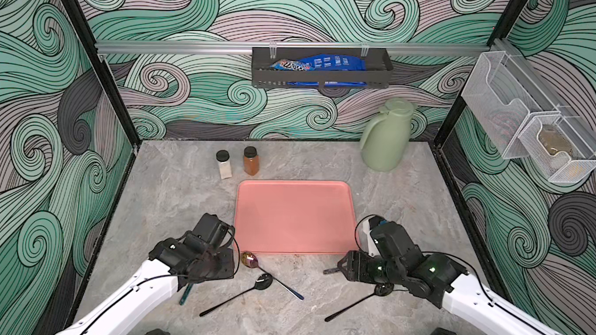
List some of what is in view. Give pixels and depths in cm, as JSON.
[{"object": "white spice jar", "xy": [222, 155], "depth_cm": 105.9}, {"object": "orange spice jar", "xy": [251, 158], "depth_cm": 106.9}]
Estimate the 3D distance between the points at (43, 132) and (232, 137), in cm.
62.4
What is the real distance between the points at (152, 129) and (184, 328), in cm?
74.1
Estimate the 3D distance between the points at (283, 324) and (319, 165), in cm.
54.9
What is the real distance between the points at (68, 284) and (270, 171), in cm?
68.1
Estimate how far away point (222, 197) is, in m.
1.078
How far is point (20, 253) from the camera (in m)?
0.710
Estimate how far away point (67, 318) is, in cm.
86.6
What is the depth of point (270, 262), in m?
0.928
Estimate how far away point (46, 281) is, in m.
0.794
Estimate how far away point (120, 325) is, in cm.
45.1
